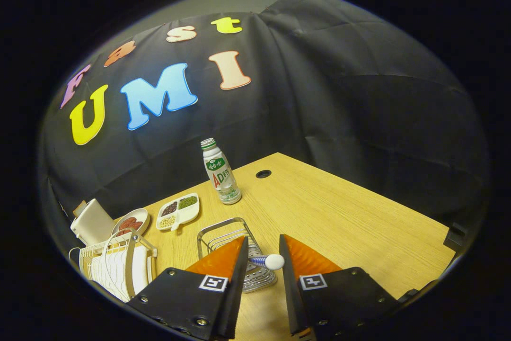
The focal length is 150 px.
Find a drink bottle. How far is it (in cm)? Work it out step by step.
Pixel: (220, 173)
Edge pixels: (208, 176), (230, 167)
Size in the image = sqrt((230 - 208)**2 + (176 - 167)**2) = 24 px
Actual size ~ 5.7 cm
Depth = focal length * actual size / size in the image = 150 * 5.7 / 24 = 35.6 cm
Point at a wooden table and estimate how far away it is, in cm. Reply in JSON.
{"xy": [337, 213], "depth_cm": 26.4}
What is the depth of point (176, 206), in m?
0.423
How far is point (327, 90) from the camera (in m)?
0.568
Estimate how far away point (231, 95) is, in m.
0.662
